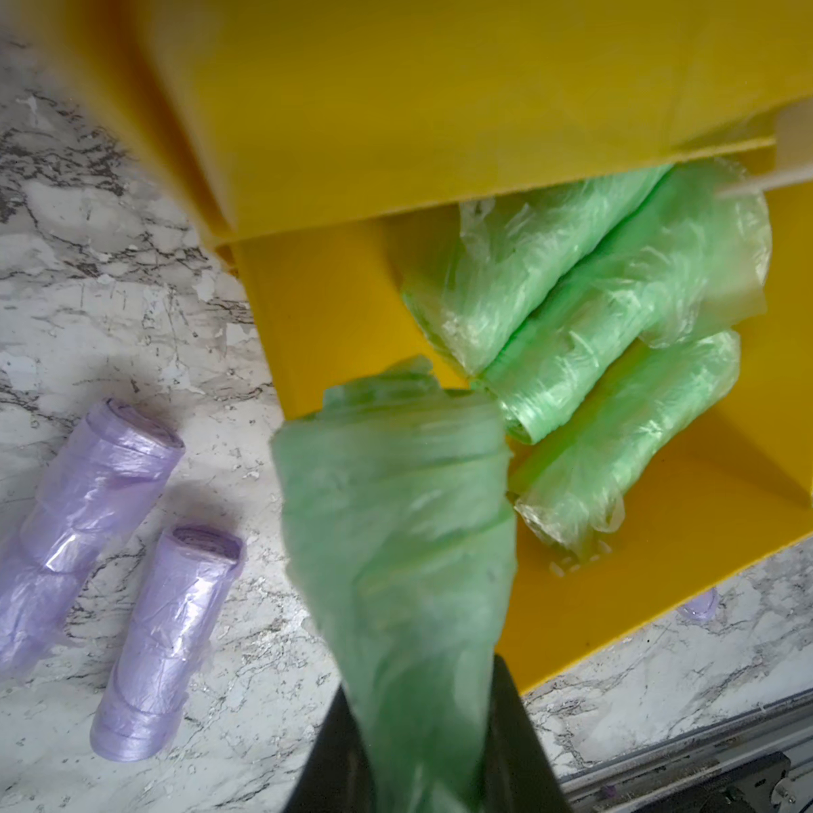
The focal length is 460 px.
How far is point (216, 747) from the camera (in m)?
0.261
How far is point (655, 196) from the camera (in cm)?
14.5
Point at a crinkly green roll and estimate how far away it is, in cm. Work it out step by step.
Location: (657, 387)
Edges: (533, 530), (703, 338)
Size in pixels = sqrt((703 - 533)**2 + (530 - 338)**2) = 256 px
Actual size ~ 9.3 cm
Depth = focal length * actual size / size in pixels = 460 * 9.3 / 256 = 16.7 cm
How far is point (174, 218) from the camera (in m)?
0.199
